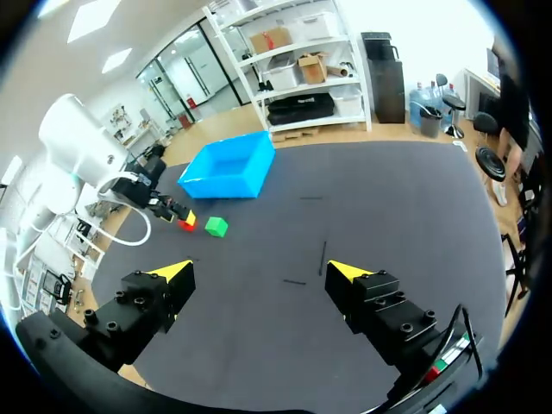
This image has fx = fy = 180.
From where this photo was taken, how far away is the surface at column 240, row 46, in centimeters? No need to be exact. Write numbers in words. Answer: two hundred forty-four centimetres
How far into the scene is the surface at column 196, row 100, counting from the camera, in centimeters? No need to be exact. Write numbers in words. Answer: three hundred fifty-eight centimetres
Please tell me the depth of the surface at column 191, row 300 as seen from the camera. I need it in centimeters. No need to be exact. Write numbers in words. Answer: twenty-nine centimetres
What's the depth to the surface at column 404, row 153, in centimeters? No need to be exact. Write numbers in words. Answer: thirty-two centimetres
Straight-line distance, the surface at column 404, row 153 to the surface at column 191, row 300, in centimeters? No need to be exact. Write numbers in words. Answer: fifty-four centimetres
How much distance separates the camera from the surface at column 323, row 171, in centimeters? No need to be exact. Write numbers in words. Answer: thirty-eight centimetres
